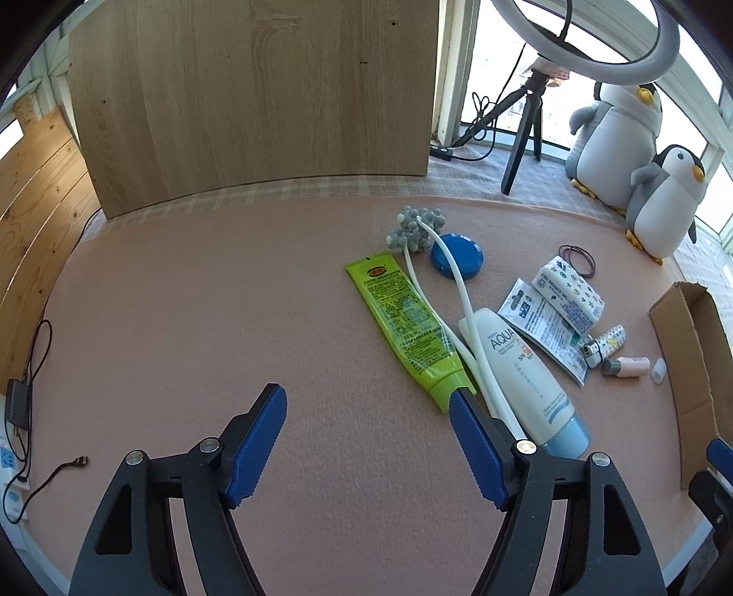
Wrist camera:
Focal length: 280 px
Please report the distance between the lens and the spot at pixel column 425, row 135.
28.1 centimeters.
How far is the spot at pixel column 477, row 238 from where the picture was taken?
27.4 centimeters.
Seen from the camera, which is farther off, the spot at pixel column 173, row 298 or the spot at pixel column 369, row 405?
The spot at pixel column 173, row 298.
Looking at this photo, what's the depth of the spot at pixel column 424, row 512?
14.9 centimeters.
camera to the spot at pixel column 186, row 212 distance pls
30.2 centimeters.
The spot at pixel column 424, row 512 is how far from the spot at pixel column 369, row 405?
8.6 centimeters.
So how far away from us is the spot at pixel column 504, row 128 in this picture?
39.5 centimeters.
